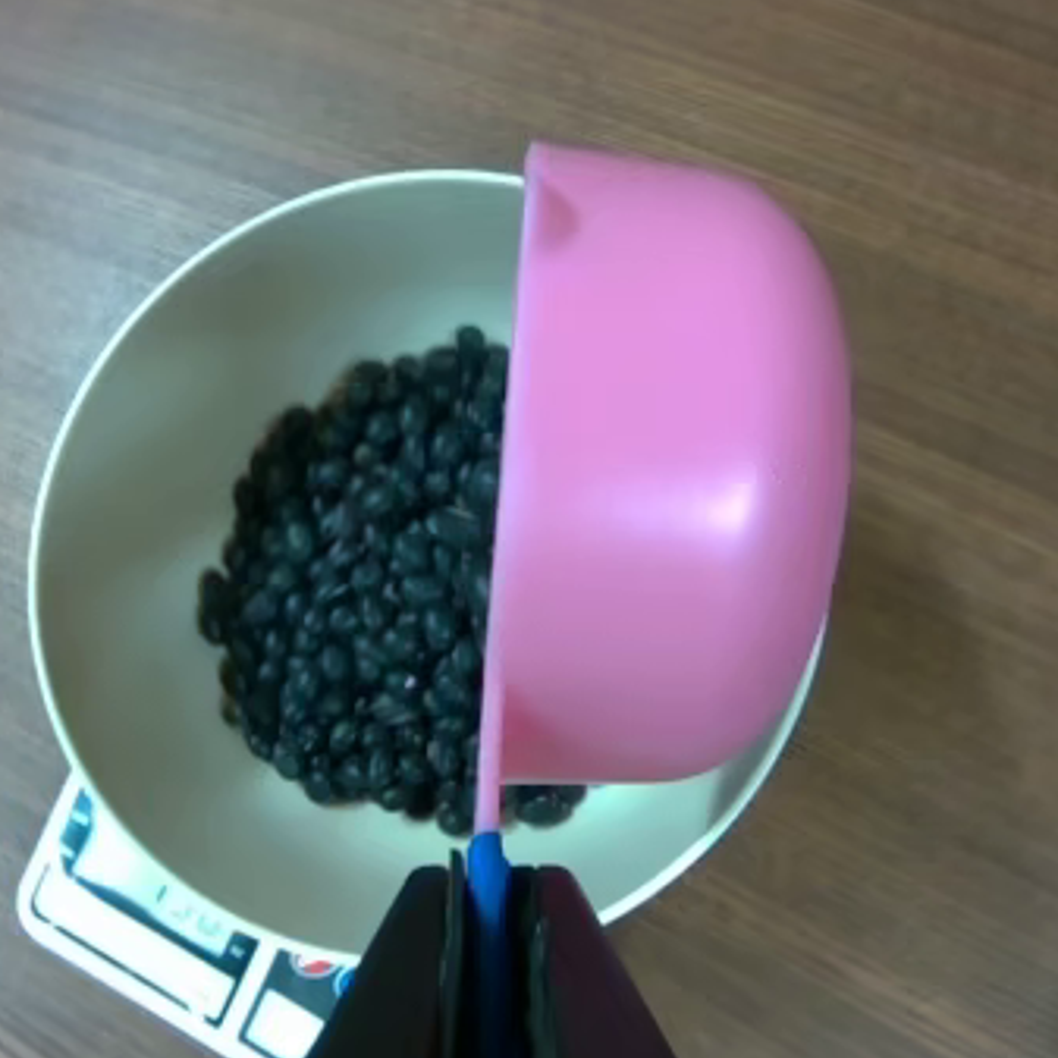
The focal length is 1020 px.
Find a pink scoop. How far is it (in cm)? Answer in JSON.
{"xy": [676, 403], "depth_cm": 8.9}
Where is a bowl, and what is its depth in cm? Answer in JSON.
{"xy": [368, 265], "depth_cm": 24.3}
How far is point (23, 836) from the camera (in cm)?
31.4
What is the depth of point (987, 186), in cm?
31.4
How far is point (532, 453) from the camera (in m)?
0.087
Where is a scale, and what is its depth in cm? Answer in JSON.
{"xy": [243, 996], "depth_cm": 27.8}
